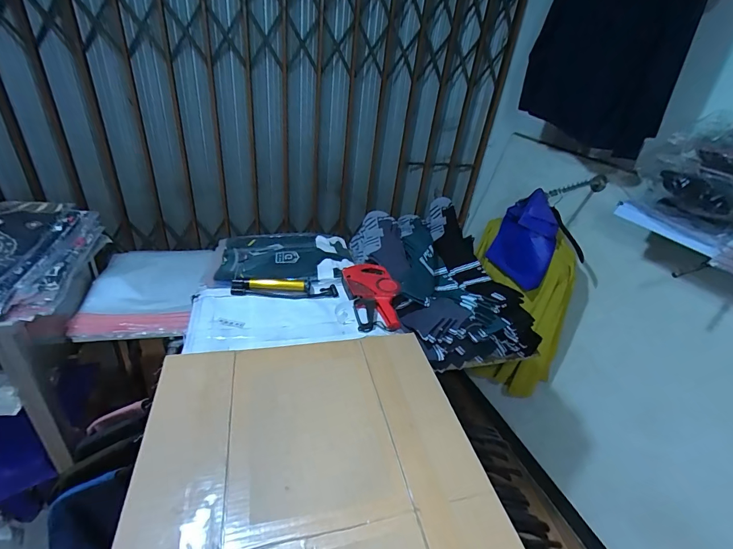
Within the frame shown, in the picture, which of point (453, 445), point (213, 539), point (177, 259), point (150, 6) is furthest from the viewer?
point (150, 6)

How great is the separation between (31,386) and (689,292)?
1.78m

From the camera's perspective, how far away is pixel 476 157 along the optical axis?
2.14 m

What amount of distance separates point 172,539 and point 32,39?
1.92 meters

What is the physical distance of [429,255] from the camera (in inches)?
41.69

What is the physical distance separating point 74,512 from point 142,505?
17.78 inches

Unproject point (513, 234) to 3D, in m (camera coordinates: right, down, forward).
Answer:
(0.570, -0.156, 1.461)

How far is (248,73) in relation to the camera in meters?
1.91

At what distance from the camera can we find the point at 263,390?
26.37 inches

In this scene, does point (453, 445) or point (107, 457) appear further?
point (107, 457)

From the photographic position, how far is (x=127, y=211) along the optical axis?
5.880 ft

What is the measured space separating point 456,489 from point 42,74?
2097 millimetres

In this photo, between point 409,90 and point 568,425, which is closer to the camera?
point 568,425

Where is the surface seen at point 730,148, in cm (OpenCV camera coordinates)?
(85.8, -29.9, 88.5)

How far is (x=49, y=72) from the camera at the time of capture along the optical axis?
1543 millimetres

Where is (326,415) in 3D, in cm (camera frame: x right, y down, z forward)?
(-6.8, 24.1, 64.1)

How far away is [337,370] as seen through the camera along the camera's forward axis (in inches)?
28.35

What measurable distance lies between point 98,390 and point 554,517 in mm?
1786

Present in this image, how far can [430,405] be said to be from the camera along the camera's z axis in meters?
0.67

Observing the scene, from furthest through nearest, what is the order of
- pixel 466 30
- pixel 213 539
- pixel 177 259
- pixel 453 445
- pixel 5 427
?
pixel 466 30
pixel 177 259
pixel 5 427
pixel 453 445
pixel 213 539

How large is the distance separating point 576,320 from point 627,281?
0.817 feet

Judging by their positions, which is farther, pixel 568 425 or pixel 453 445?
pixel 568 425

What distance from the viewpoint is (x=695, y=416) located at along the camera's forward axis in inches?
49.77
